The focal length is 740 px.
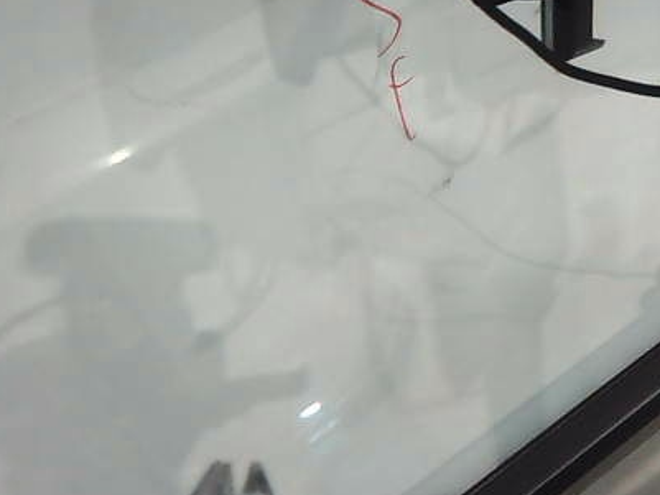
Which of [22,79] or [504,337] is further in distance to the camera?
[504,337]

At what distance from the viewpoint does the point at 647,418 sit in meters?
0.839

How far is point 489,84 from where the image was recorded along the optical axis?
44.5cm

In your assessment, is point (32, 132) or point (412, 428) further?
point (412, 428)

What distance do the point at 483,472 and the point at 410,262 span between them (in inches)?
13.15

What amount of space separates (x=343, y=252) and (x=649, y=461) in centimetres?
96.7

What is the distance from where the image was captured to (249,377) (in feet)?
1.520

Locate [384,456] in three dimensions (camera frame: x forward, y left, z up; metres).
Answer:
(0.613, -0.043, -0.166)

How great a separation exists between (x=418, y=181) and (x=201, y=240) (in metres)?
0.146

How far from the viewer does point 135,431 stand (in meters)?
0.431

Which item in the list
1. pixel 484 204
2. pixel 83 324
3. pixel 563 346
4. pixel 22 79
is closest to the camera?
pixel 22 79

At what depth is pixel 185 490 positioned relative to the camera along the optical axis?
19.14 inches

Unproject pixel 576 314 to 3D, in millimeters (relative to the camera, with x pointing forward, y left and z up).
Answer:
(677, -219, -59)

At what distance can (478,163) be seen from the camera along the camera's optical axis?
480 mm

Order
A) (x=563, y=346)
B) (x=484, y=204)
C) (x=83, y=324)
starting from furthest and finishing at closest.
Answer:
(x=563, y=346) → (x=484, y=204) → (x=83, y=324)

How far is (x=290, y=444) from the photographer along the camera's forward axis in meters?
0.527

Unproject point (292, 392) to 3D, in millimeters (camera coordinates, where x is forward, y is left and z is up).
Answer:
(495, 25, -94)

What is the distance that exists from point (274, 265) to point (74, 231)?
12.2 cm

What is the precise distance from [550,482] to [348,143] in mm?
519

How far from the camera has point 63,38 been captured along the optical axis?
28.6 cm

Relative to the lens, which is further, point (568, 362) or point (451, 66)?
point (568, 362)

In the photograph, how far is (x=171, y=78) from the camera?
322mm

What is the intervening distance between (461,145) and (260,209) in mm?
142
